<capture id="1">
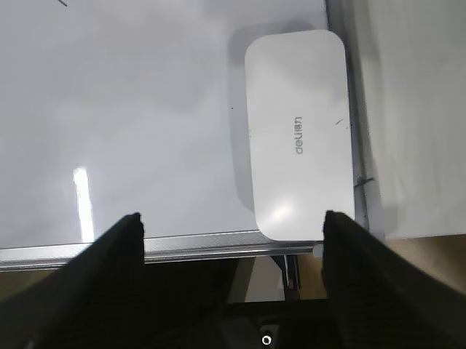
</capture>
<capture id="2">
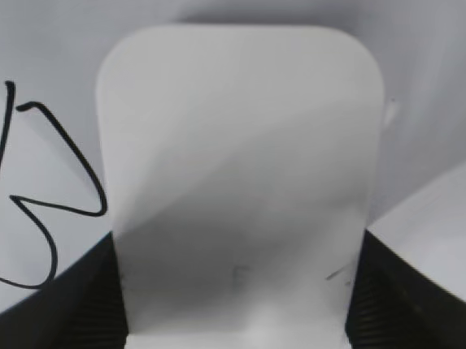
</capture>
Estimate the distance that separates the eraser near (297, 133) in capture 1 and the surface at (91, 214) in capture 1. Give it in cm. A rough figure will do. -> 18 centimetres
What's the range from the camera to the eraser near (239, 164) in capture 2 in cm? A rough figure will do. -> 9 centimetres
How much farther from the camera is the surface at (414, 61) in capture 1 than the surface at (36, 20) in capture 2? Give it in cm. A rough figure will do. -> 14 centimetres
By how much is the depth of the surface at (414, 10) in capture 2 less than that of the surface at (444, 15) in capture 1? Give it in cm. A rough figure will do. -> 14 centimetres
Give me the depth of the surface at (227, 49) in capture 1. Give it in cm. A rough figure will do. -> 27 centimetres
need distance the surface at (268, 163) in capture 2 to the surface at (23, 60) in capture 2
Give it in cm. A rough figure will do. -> 8 centimetres
